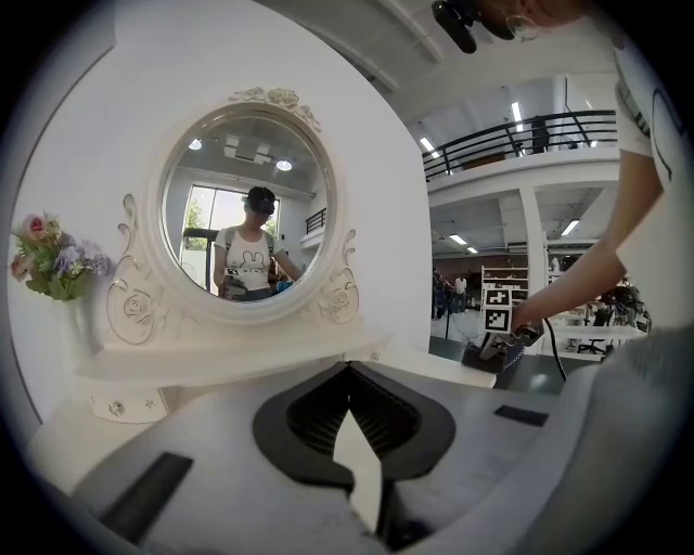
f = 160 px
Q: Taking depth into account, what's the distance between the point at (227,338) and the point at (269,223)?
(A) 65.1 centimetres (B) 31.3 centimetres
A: B
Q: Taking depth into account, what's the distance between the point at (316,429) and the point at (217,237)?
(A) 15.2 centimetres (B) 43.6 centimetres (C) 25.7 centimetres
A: B
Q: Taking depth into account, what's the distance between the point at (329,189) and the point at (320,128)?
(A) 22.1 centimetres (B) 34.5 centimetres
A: A
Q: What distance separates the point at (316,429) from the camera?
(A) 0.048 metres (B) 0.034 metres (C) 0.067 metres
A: C
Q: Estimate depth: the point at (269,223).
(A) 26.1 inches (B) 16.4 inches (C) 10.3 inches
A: B
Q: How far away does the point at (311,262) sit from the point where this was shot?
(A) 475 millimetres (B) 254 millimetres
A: A
